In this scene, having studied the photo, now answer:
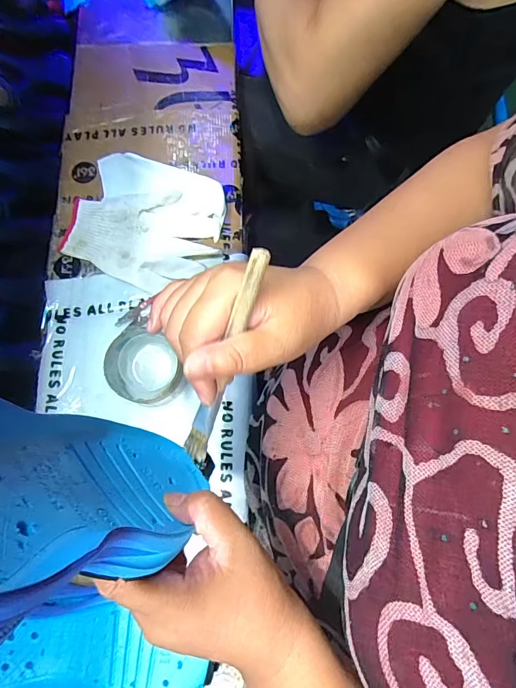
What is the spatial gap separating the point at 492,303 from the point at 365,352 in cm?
12.5

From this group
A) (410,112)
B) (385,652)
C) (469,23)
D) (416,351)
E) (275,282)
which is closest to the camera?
(385,652)

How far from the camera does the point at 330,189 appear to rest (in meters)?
0.75

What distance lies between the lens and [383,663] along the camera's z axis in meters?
0.18

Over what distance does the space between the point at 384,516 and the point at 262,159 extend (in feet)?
2.21

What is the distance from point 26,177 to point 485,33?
25.67 inches

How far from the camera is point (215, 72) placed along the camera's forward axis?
0.62 metres

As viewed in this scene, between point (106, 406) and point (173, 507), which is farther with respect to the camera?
point (106, 406)

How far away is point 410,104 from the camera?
603 mm

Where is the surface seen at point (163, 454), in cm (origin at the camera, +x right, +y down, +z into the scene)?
(-6.8, 7.9, 29.1)

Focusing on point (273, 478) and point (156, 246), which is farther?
point (156, 246)

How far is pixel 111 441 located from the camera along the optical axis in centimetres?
26.1

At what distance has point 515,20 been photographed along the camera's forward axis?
46.8 centimetres

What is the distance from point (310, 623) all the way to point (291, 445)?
0.402 ft

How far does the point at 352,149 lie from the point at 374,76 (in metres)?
0.24

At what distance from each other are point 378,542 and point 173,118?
1.967 ft

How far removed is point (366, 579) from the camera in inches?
7.72

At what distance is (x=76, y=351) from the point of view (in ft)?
1.64

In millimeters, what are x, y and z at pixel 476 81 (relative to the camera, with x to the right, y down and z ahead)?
(301, -362, 562)

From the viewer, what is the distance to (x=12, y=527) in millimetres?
141

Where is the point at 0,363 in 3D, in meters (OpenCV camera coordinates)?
(-0.349, 0.027, 0.553)

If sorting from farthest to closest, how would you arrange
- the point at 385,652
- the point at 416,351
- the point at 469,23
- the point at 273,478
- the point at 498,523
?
the point at 469,23, the point at 273,478, the point at 416,351, the point at 385,652, the point at 498,523

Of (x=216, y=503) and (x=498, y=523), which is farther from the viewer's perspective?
(x=216, y=503)
